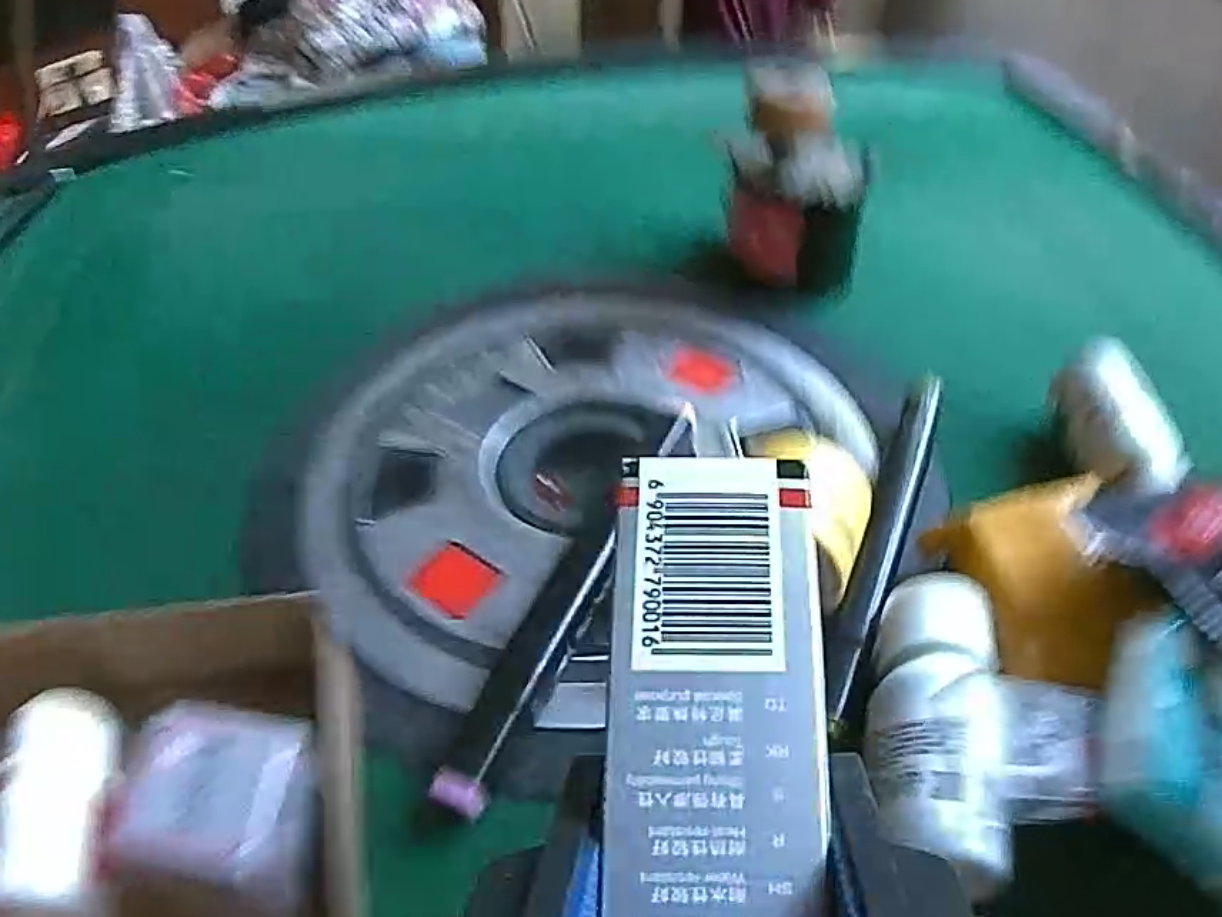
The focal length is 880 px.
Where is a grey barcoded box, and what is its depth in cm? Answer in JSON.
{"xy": [721, 822], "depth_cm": 10.3}
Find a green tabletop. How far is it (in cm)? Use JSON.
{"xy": [150, 336], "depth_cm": 32.5}
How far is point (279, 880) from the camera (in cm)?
15.1
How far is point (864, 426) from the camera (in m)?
0.304
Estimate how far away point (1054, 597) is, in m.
0.229
